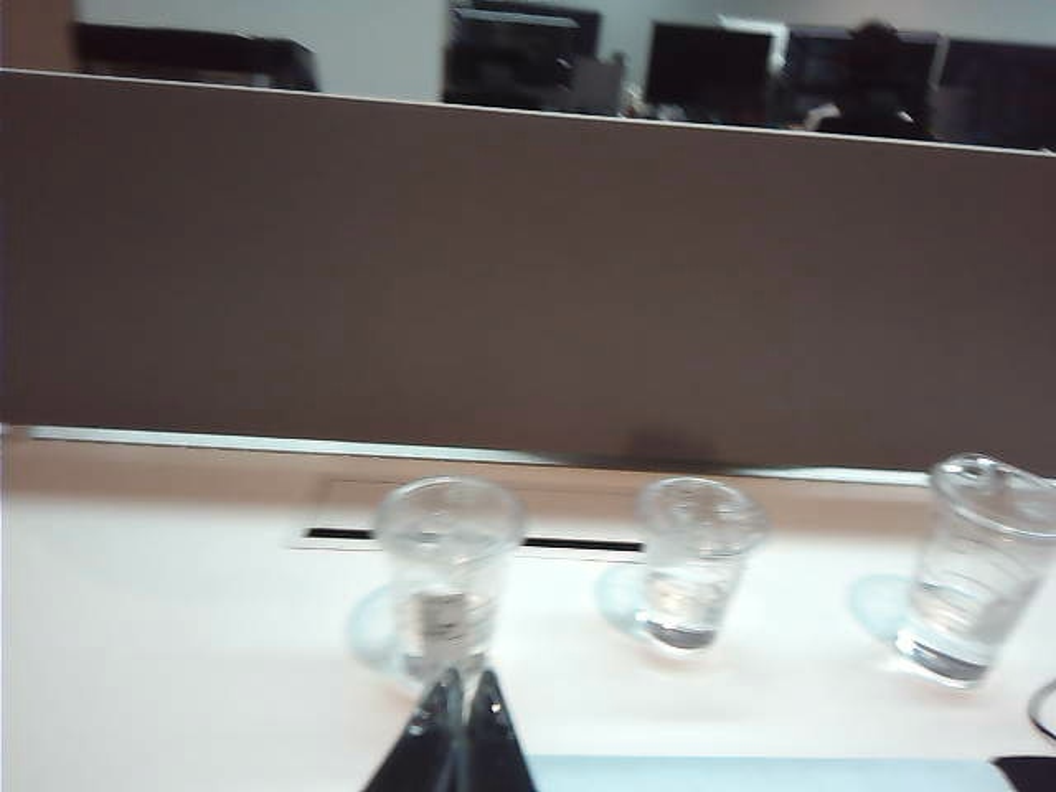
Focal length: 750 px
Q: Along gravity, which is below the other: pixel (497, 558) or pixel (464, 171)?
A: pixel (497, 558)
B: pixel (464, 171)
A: A: pixel (497, 558)
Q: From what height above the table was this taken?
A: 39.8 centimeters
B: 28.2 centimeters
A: A: 39.8 centimeters
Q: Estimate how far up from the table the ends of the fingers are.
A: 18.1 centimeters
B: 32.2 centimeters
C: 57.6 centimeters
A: B: 32.2 centimeters
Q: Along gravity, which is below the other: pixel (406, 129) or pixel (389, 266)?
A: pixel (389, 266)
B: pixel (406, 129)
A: A: pixel (389, 266)
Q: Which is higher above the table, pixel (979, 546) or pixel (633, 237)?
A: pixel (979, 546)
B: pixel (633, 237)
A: B: pixel (633, 237)
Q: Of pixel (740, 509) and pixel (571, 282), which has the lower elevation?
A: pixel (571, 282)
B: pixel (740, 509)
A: B: pixel (740, 509)
